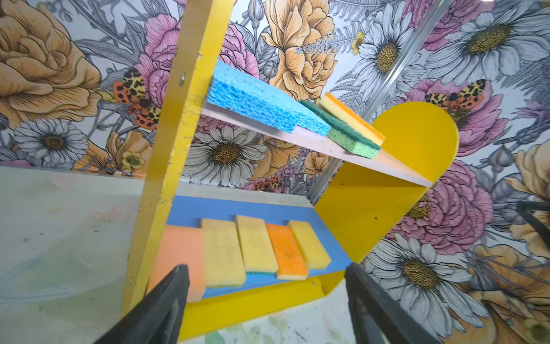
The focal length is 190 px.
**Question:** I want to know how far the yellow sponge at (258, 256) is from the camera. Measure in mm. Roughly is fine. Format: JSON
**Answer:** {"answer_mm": 364}

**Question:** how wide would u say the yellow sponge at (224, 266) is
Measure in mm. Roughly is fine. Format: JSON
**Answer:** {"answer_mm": 62}

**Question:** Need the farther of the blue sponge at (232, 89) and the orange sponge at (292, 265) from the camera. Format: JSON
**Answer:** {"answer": "orange sponge"}

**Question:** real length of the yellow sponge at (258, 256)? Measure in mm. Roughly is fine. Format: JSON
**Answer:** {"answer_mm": 113}

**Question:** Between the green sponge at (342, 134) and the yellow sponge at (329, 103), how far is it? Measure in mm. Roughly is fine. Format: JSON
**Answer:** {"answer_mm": 92}

